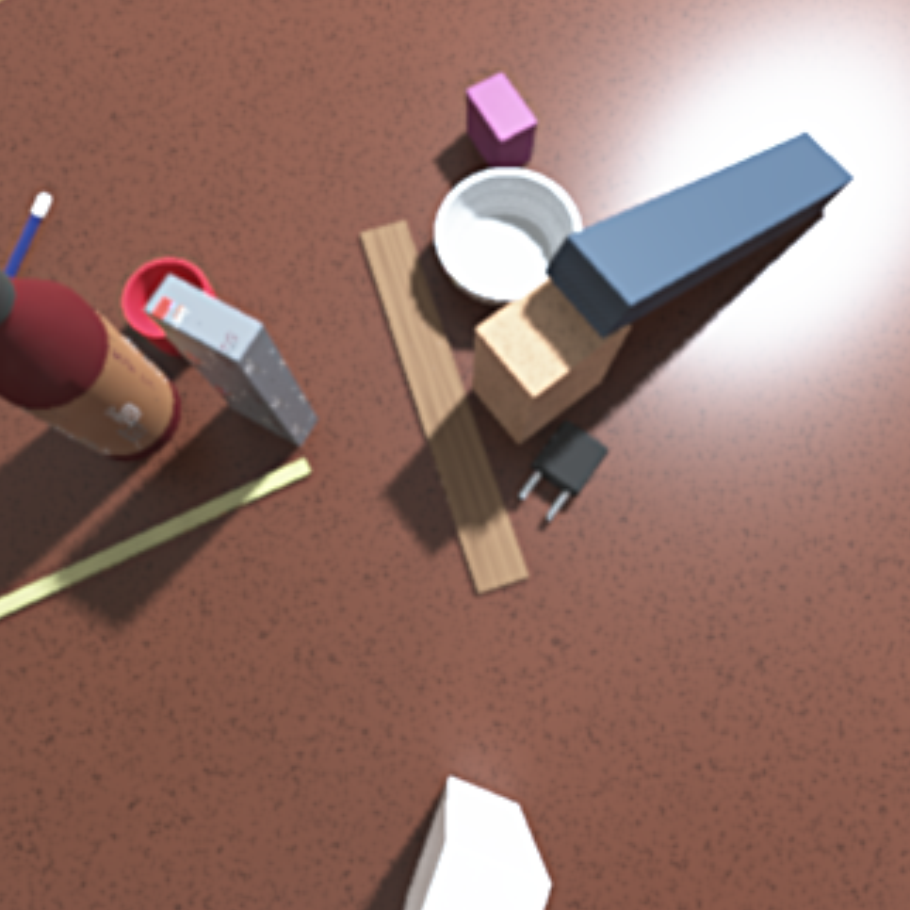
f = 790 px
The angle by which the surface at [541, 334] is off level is 0 deg.
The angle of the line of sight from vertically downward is 14 deg.
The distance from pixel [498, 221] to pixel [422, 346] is 0.096 m.
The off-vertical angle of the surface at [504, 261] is 90 deg.
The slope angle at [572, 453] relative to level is 0 deg.
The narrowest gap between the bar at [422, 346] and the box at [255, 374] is 0.058 m.
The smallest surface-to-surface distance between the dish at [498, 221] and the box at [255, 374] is 0.112 m.
